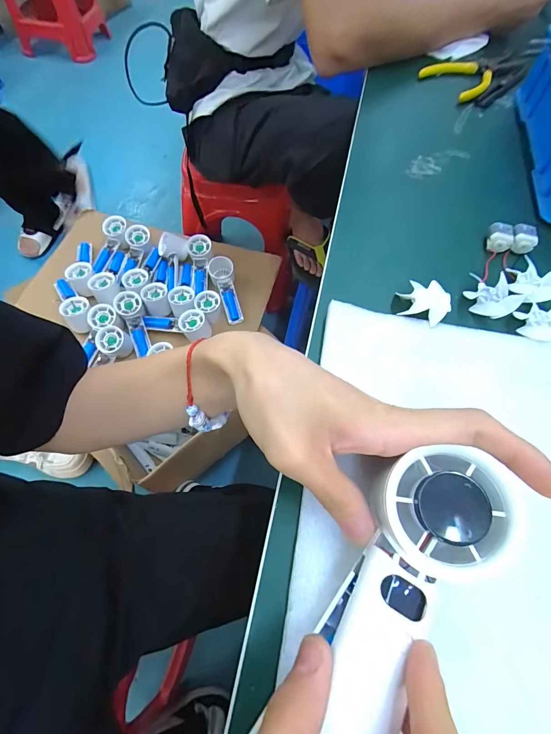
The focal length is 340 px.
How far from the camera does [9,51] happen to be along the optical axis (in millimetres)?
1731

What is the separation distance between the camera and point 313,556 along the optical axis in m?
0.189

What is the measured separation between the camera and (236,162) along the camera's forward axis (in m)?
0.631

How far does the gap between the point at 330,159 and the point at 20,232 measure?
1.210 meters

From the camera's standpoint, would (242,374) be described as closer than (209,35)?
Yes

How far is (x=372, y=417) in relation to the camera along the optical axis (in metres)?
0.156

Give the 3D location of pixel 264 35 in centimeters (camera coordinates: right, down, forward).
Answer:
(-1.7, -53.5, 55.3)

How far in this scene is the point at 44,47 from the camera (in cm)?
178.2

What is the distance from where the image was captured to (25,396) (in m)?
0.242

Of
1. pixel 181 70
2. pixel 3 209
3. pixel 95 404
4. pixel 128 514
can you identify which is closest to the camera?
pixel 95 404

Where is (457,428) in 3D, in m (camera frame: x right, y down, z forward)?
(0.080, 0.027, 0.152)

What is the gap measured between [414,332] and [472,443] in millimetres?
128

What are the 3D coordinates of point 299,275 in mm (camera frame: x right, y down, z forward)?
(58, -225, 837)

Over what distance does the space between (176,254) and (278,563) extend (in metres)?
0.761

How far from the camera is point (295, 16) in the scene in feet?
1.725

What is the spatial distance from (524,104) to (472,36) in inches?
6.43

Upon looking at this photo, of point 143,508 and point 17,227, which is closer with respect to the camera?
point 143,508

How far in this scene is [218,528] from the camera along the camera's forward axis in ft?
1.244

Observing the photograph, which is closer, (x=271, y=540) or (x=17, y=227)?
(x=271, y=540)

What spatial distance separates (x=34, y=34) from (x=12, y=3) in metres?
0.162

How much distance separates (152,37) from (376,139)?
0.603m

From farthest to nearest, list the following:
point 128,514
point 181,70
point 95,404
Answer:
point 181,70 > point 128,514 > point 95,404

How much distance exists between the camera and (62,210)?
1228 mm
